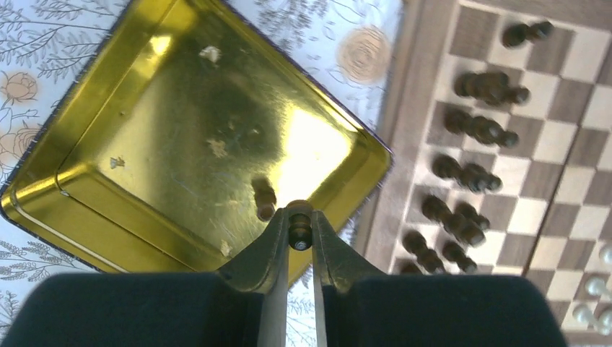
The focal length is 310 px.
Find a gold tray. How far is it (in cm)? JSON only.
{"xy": [177, 122], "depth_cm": 21.6}
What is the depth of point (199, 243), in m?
0.24
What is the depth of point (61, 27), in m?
0.20
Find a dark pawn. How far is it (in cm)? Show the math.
Pixel: (453, 252)
Endpoints: (444, 245), (475, 270)
Size in pixels = √((475 - 444)² + (270 - 245)²) = 40 px
Actual size ≈ 2.9 cm
Depth = focal length · actual size / size in pixels = 310 · 2.9 / 40 = 22.5 cm
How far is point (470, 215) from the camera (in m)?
0.23
